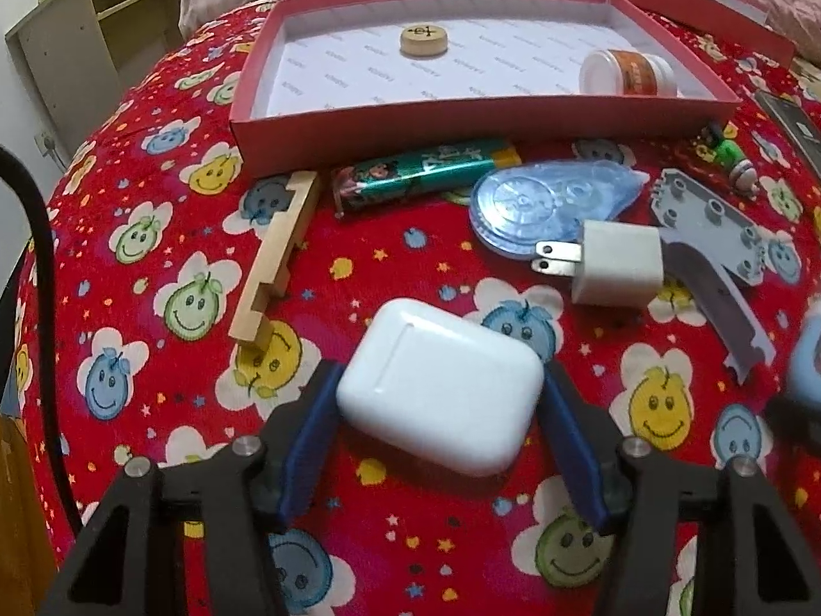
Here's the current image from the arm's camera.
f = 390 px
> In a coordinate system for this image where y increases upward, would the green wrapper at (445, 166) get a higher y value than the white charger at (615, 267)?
yes
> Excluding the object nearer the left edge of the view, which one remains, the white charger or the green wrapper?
the white charger
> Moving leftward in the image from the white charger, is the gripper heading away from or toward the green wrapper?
toward
